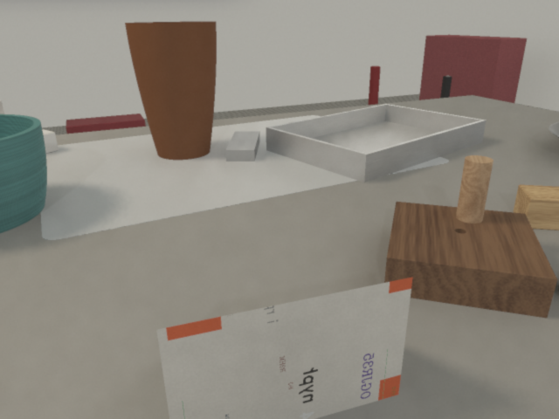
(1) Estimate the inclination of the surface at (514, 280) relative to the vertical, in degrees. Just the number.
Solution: 0
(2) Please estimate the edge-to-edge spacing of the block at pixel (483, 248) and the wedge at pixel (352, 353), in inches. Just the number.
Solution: 1.3
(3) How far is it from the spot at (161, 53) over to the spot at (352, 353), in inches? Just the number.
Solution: 14.0
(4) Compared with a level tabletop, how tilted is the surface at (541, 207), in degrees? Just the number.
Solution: 90
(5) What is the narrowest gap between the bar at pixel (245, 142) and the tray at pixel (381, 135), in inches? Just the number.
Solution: 0.4
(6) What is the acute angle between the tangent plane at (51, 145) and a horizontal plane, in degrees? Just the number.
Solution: 90
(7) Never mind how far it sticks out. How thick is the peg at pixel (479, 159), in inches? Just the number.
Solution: 0.6
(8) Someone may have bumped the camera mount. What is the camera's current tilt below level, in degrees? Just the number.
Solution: 23
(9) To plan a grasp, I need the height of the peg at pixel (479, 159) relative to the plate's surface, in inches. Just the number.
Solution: 1.5
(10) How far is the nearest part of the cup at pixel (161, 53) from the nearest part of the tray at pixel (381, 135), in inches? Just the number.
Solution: 2.3
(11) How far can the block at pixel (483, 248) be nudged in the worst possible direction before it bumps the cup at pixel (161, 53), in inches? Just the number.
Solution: 9.5
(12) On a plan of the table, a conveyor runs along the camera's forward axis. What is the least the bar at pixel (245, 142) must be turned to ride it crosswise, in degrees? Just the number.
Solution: 88
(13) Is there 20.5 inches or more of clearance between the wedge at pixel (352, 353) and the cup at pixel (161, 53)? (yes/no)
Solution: no
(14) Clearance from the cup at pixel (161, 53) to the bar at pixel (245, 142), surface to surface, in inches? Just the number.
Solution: 0.8
